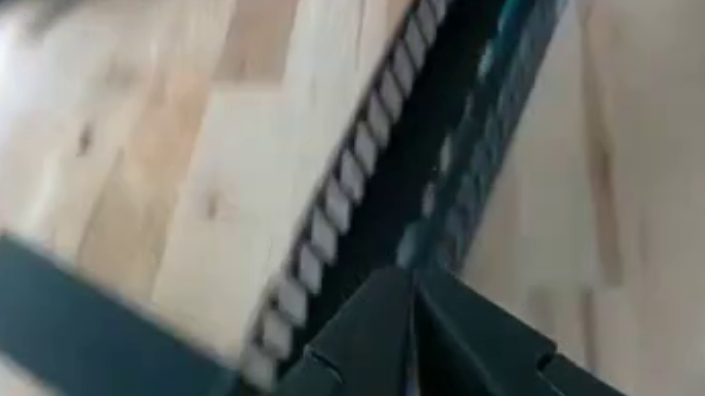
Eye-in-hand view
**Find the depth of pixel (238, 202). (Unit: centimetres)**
approx. 34.0 centimetres

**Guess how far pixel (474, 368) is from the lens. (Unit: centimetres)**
approx. 7.1 centimetres

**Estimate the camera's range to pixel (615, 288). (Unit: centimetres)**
approx. 28.3 centimetres

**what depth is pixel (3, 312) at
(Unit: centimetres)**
approx. 32.6 centimetres

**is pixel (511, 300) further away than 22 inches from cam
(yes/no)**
no

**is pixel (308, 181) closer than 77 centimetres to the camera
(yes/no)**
yes

